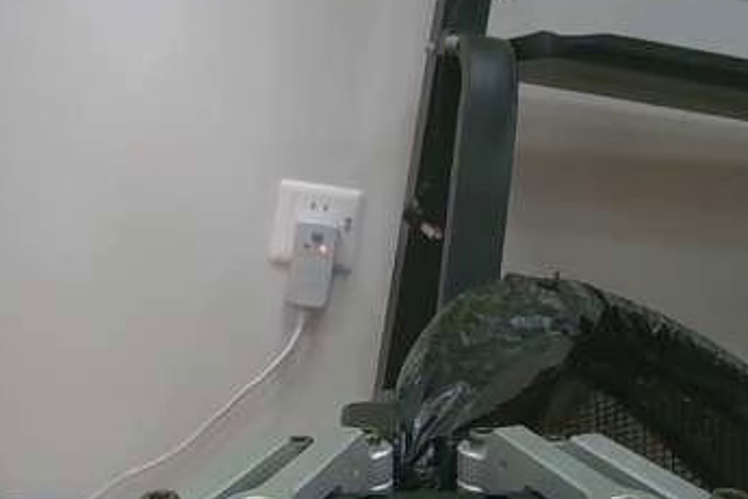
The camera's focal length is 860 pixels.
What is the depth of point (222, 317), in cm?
88.7
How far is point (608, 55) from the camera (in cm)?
58.2
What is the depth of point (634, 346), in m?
0.290
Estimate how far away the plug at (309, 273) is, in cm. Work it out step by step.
Real size ~ 8.3 cm
Endpoints: (304, 306), (318, 225)
Size in pixels = sqrt((318 - 304)**2 + (306 - 225)**2) = 82 px
Distance = focal length * real size / size in pixels = 860 * 8.3 / 82 = 87.0 cm
